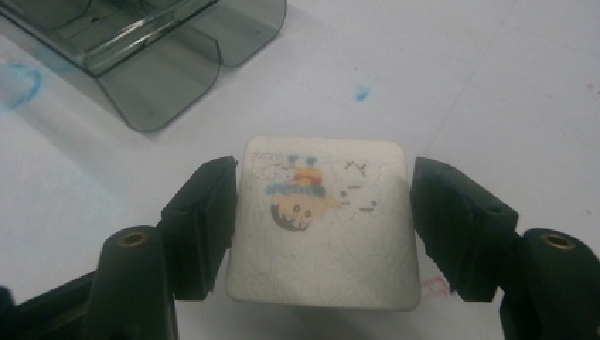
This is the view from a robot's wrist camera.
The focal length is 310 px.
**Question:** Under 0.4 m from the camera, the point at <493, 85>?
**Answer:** Yes.

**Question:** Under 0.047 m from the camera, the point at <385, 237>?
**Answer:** No.

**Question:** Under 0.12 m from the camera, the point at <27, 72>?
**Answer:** No.

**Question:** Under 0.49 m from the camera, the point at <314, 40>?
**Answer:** Yes.

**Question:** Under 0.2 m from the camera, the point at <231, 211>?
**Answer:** Yes.

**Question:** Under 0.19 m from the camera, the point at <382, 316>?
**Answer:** Yes.

